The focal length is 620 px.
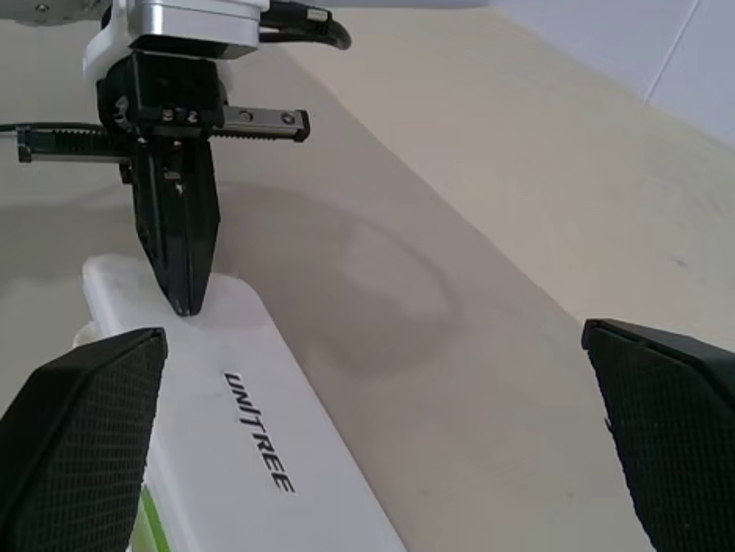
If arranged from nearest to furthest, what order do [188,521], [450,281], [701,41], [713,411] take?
[713,411] → [188,521] → [450,281] → [701,41]

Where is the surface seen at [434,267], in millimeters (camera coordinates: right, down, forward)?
(44, -6, 411)

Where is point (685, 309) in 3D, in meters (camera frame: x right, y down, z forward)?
(0.227, 0.024, 0.453)

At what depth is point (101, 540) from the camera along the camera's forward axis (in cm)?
7.2

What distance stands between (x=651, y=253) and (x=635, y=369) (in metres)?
0.46

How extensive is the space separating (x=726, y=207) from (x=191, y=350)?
558 millimetres

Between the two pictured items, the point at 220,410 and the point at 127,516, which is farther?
the point at 220,410

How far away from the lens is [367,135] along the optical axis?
554 mm

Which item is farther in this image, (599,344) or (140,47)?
(140,47)

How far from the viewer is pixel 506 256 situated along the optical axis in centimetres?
44.9

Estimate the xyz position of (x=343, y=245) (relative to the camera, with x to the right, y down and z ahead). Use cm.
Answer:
(-1.6, -2.0, 40.4)

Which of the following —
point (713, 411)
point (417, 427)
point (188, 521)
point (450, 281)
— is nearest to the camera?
point (713, 411)

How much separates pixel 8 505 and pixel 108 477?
0.02m

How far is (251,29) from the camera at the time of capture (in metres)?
0.23

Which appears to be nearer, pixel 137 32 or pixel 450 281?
pixel 137 32

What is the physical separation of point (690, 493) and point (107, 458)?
0.07 m

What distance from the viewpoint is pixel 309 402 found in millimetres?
257

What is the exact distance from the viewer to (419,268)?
0.41 m

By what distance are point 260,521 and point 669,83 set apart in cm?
81.0

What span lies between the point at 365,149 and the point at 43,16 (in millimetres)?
293

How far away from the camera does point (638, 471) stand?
0.09 m

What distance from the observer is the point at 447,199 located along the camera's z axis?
1.630ft

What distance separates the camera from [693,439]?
7.5 cm
